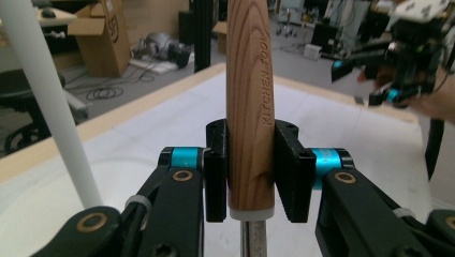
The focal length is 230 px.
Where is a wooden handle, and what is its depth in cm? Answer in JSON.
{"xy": [250, 78], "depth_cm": 9.3}
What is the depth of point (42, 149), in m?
0.37
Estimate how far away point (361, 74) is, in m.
0.37
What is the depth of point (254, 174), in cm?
9.0
